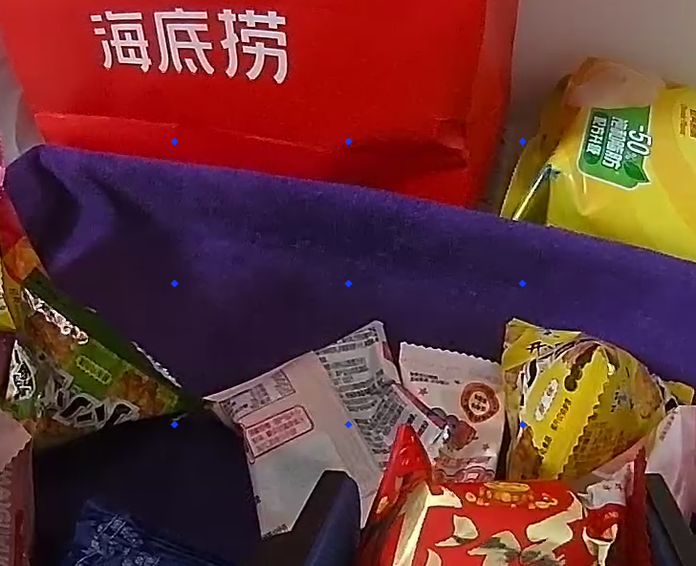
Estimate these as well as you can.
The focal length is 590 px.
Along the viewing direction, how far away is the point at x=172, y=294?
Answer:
About 23.2 centimeters.
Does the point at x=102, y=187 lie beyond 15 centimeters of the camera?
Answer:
Yes.
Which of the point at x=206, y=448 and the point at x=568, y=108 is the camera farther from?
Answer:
My answer is the point at x=568, y=108.
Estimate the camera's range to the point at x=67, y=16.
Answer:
Around 20.9 centimeters.
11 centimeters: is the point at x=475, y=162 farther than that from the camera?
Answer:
Yes.
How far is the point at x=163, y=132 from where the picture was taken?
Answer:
Maybe 23.8 centimeters.
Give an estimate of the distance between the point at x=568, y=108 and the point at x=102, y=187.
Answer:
I'd say 20.9 centimeters.
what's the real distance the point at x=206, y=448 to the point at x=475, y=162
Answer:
Somewhere around 13.6 centimeters.
